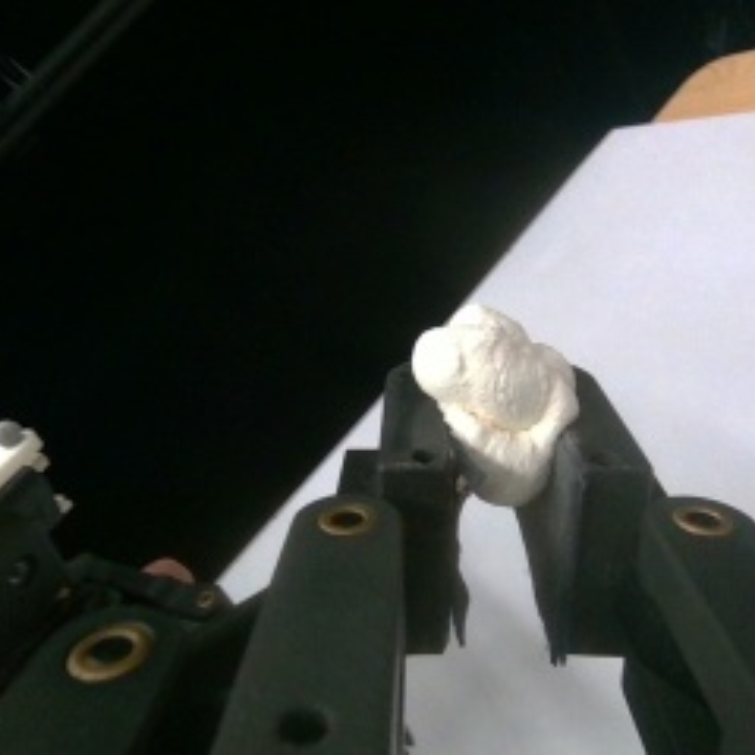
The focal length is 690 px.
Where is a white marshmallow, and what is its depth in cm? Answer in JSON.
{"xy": [495, 379], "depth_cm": 9.1}
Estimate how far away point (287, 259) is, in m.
0.988
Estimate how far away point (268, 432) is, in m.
1.035
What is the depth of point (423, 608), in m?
0.084
